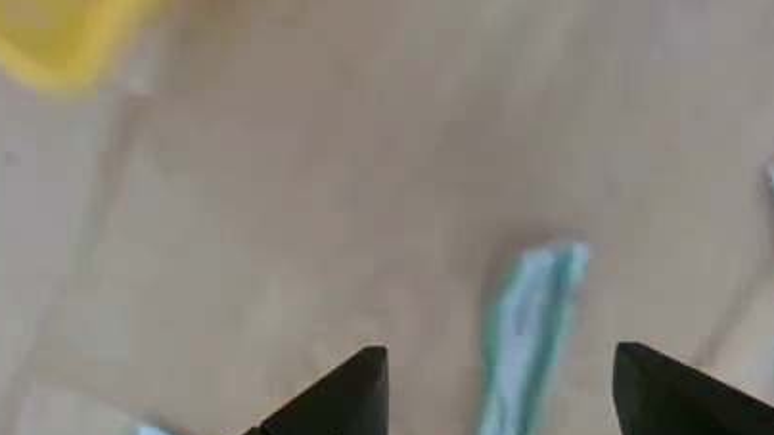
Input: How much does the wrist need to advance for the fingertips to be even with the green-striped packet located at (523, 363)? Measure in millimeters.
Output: 76
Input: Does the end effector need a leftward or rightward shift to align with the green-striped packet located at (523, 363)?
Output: right
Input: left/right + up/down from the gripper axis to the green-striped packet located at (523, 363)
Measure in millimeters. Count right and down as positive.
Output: [16, 43]
